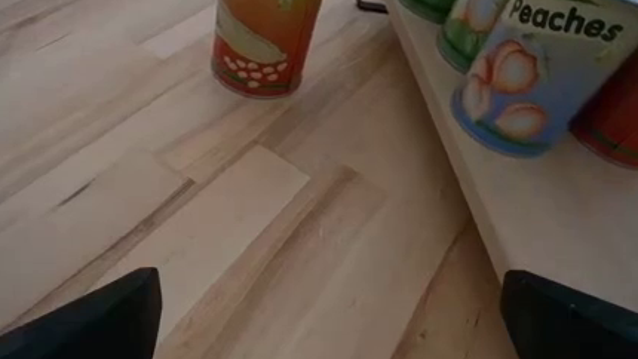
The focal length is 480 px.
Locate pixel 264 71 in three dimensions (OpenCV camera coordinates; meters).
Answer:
(-0.037, -0.072, 0.326)

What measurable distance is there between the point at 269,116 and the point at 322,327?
153 millimetres

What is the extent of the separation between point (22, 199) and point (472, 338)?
25.2 cm

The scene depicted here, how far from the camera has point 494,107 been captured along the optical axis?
27.7 cm

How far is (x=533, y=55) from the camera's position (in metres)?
0.251

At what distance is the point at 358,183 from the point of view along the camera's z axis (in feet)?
1.025

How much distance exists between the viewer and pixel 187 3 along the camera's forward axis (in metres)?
0.393

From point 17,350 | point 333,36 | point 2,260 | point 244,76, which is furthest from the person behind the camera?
point 333,36

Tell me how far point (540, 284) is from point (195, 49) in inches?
12.45

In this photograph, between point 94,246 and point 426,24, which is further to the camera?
point 426,24

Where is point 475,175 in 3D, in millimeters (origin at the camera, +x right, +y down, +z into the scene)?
(88, -2, 276)

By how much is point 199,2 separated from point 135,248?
239mm

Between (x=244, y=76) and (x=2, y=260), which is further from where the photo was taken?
(x=244, y=76)

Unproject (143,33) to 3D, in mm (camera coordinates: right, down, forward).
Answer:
(-130, -108, 355)

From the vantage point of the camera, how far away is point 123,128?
29.2cm

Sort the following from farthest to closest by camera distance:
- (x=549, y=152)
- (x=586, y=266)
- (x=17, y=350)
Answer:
(x=549, y=152) → (x=586, y=266) → (x=17, y=350)

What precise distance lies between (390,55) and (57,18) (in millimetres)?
260

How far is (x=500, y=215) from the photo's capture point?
0.261 m

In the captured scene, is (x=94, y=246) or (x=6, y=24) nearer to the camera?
(x=94, y=246)

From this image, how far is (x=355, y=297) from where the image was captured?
0.258m

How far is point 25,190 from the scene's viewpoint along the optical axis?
24.7 cm

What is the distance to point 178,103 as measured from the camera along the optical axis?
0.318 metres

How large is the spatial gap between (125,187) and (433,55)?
0.223 metres
